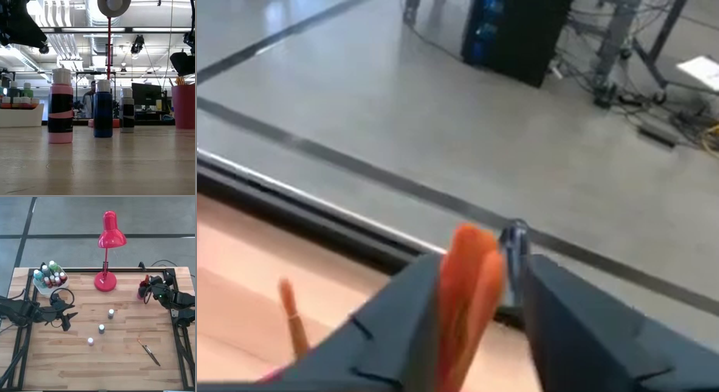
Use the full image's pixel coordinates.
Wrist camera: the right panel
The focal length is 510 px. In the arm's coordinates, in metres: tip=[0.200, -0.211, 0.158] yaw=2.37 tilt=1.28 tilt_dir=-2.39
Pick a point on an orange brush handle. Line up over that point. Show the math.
Orange brush handle: pixel (461, 302)
Spot straight below the gripper: (491, 283)
Gap right in the picture ≈ -0.006 m
Gap up in the picture ≈ -0.002 m
Picture right, in the arm's axes = (cos(yaw), sin(yaw)) = (cos(2.37), sin(2.37)) = (-0.717, 0.697)
Picture up, in the arm's axes = (-sin(yaw), cos(yaw)) = (-0.697, -0.717)
Move = gap right * picture right + gap up * picture up = -0.006 * (-0.717, 0.697) + (-0.002) * (-0.697, -0.717) = (0.006, -0.003) m
Goal = tip + move = (0.200, -0.211) + (0.006, -0.003) = (0.206, -0.214) m
Distance to move = sqrt(0.006^2 + (-0.003)^2) = 0.007 m
Lined up to begin with (within 0.02 m)? 0.007 < 0.02, so yes
